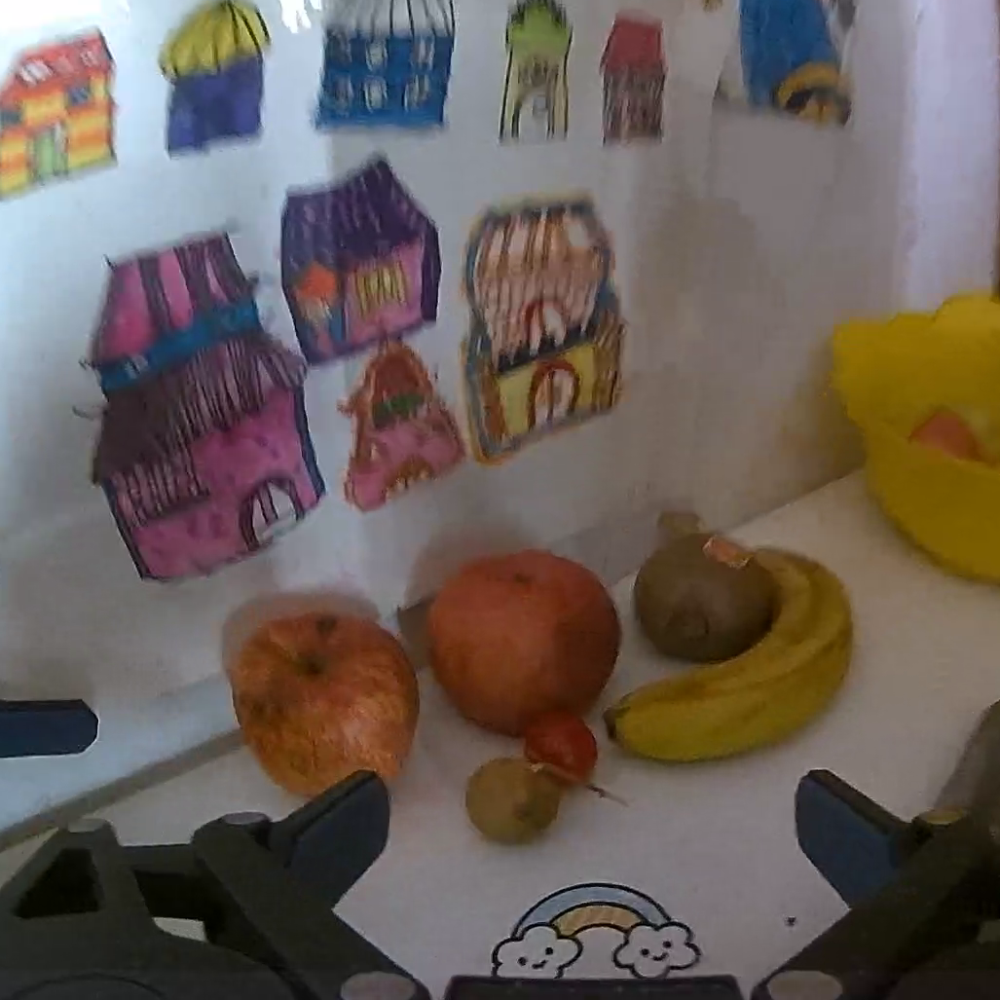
### When the small red tomato at (560, 741) is moved to the long banana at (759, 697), does it go right or left in the photo?
Right

### Would a 5cm gap between the fingers be wide enough for the small fruit at (511, 797)?
Yes

### Which way, left or right, should the small fruit at (511, 797) be dragged across the image to reach the long banana?
Right

